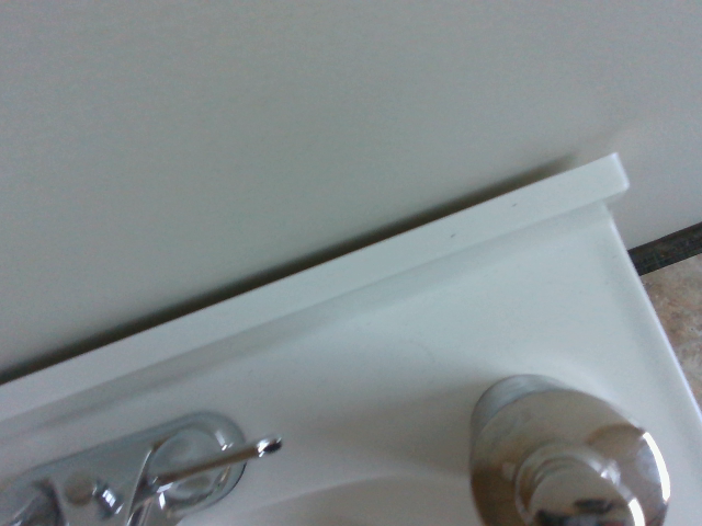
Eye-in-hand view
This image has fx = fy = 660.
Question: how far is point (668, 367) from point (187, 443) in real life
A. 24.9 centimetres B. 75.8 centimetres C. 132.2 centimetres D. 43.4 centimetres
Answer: A. 24.9 centimetres

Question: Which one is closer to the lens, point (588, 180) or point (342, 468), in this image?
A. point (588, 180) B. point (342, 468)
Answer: A. point (588, 180)

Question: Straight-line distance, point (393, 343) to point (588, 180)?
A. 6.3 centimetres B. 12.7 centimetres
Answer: B. 12.7 centimetres

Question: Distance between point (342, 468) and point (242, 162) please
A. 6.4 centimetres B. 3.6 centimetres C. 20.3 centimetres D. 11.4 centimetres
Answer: C. 20.3 centimetres

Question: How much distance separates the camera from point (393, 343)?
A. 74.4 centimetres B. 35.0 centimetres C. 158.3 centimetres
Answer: B. 35.0 centimetres

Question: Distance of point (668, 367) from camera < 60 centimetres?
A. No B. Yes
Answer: B. Yes

